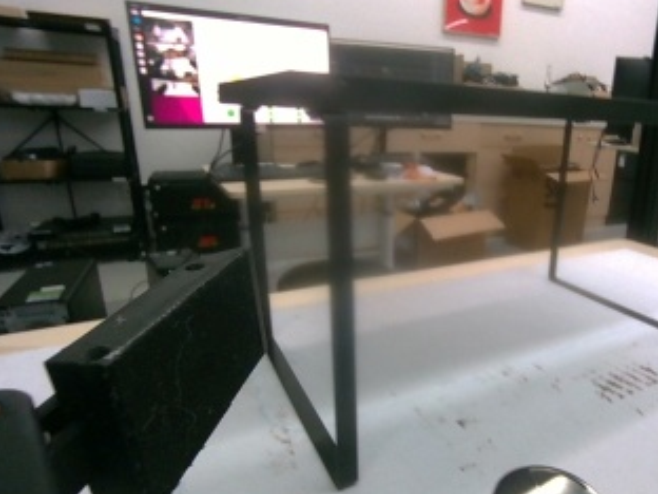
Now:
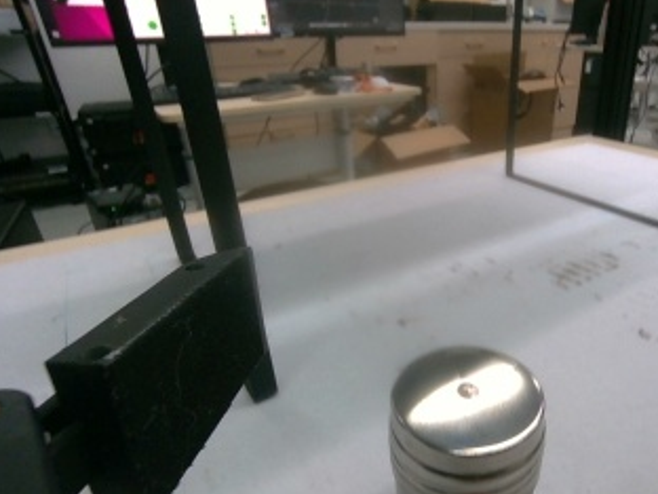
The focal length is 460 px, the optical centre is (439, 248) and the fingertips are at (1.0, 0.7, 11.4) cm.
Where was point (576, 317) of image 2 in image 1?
[620, 431]
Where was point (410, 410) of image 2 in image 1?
out of view
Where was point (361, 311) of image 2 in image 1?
[424, 408]
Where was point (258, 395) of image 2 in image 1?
[341, 484]
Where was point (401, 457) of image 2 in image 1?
out of view
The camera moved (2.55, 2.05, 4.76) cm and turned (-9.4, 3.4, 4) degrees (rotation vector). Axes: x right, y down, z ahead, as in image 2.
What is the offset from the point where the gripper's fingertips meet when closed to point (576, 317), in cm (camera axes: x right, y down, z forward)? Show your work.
Same point in image 1: (620, 431)
Lens distortion: small, but the point shifts too little to triangulate reliably
Depth by eye ~ 28.6 cm
Right of the camera = (x - centre x) * depth / focal length = (576 - 439) * 28.6 / 460 = 8.5 cm
Down from the camera = (y - centre y) * depth / focal length = (317 - 248) * 28.6 / 460 = 4.3 cm
Offset = (right, down, depth) - fingertips = (8.5, 4.3, 28.6) - (1.0, 0.7, 11.4) = (7.5, 3.6, 17.2) cm
Is that point where the fingertips would close? no
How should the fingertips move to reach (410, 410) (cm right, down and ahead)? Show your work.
Same point in image 1: out of view, so can't triangulate
Depth by eye ~ 11.9 cm
Right of the camera = (x - centre x) * depth / focal length = (410 - 439) * 11.9 / 460 = -0.8 cm
Down from the camera = (y - centre y) * depth / focal length = (410 - 248) * 11.9 / 460 = 4.2 cm
Offset = (right, down, depth) - fingertips = (-0.8, 4.2, 11.9) - (1.0, 0.7, 11.4) = (-1.8, 3.5, 0.5) cm
Is that point where the fingertips would close? no
